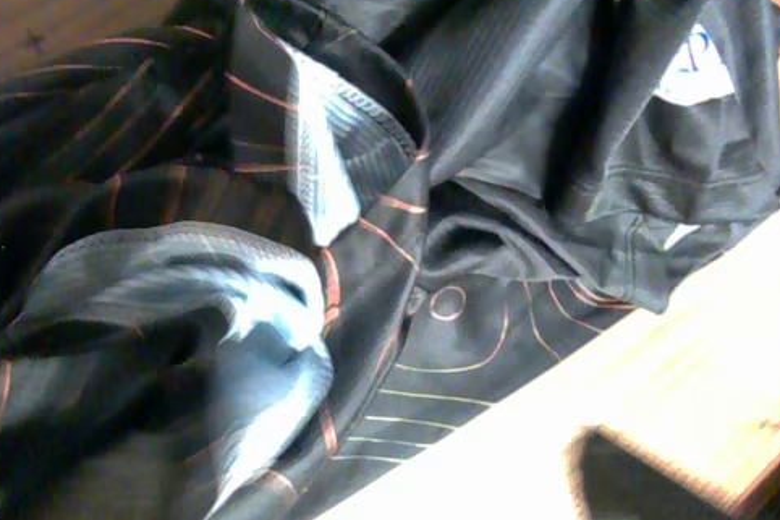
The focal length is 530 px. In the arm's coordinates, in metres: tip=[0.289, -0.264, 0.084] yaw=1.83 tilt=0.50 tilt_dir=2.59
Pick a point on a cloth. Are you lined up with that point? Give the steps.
Cloth: at (455, 130)
Spot straight below the gripper: (264, 334)
Error right in the picture ≈ 0.069 m
Error up in the picture ≈ 0.073 m
Picture right, in the arm's axes = (cos(yaw), sin(yaw)) = (cos(1.83), sin(1.83)) = (-0.256, 0.967)
Picture up, in the arm's axes = (-sin(yaw), cos(yaw)) = (-0.967, -0.256)
Move = error right × picture right + error up × picture up = 0.069 × (-0.256, 0.967) + 0.073 × (-0.967, -0.256) = (-0.088, 0.048) m
Target = tip + move = (0.289, -0.264) + (-0.088, 0.048) = (0.201, -0.216) m
Length of the move = √((-0.088)² + 0.048²) = 0.100 m
Lined up (within 0.02 m)? 0.100 ≥ 0.02, so no
